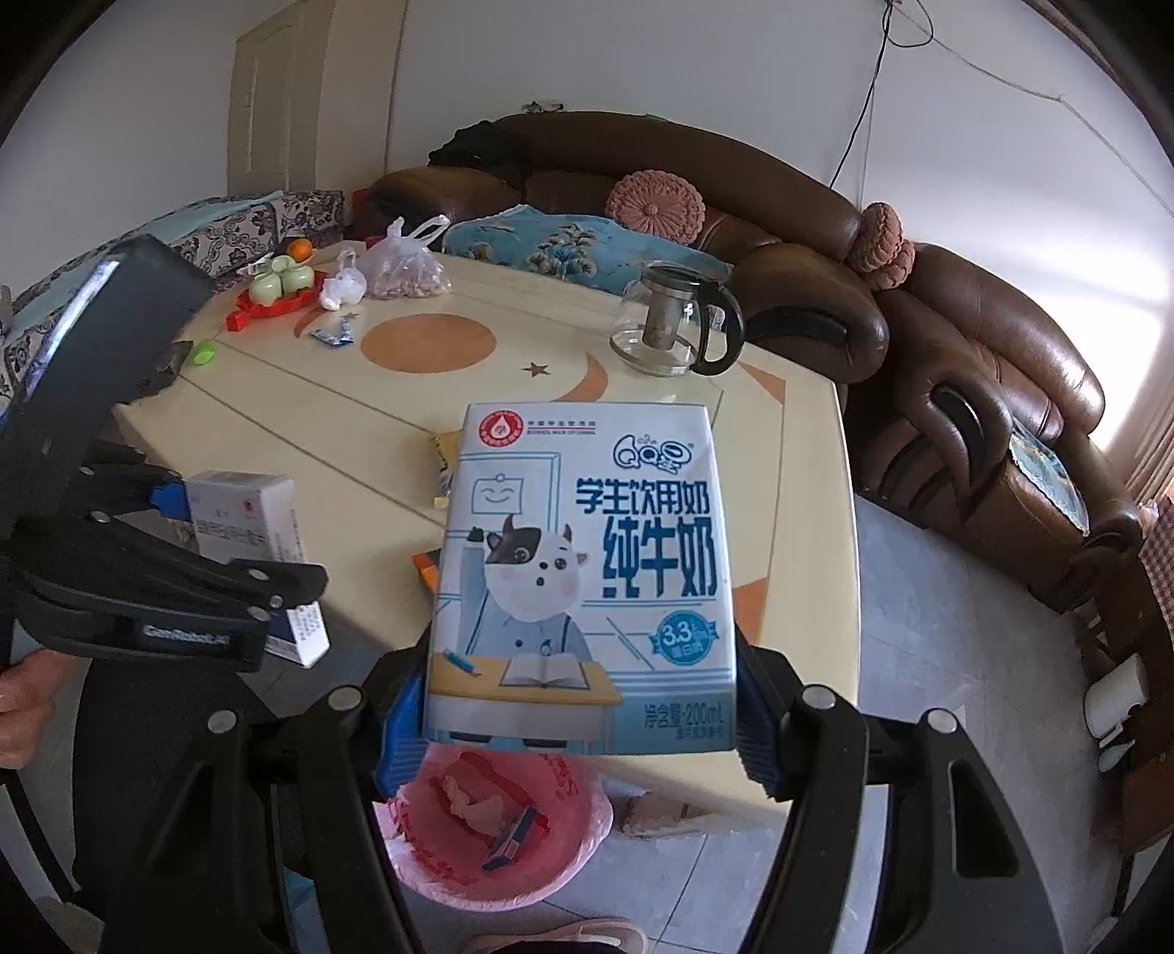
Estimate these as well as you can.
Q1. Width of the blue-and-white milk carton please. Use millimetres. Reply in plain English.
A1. Probably around 62 millimeters.

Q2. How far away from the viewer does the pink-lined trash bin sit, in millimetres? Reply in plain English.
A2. About 527 millimeters.

